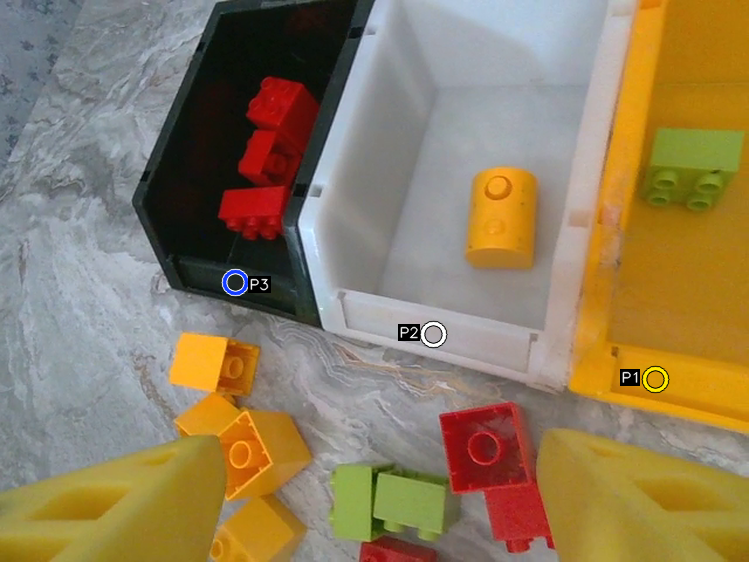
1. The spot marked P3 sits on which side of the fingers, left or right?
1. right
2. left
2. left
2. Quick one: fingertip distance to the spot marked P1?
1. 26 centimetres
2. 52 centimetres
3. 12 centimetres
3. 12 centimetres
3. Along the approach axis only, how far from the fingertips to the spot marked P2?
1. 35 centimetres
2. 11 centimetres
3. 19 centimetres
2. 11 centimetres
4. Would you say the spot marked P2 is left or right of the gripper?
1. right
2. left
1. right
